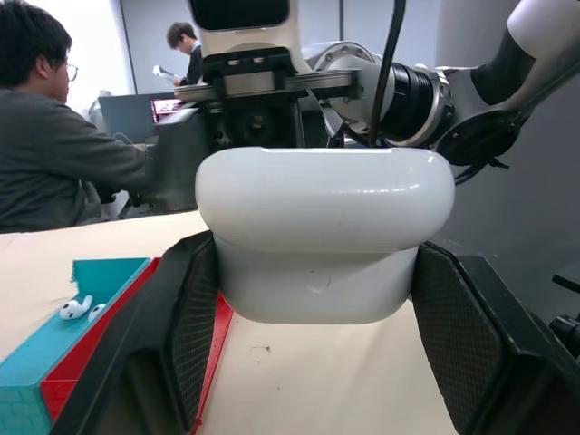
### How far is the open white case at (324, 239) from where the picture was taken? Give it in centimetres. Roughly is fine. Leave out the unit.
7

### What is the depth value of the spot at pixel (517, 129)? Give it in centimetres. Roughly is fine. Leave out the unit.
28

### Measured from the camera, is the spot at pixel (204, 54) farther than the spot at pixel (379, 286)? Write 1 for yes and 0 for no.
1

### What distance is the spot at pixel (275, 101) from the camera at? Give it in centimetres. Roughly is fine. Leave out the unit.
15

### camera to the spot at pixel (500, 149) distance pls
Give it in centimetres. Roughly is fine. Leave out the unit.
30

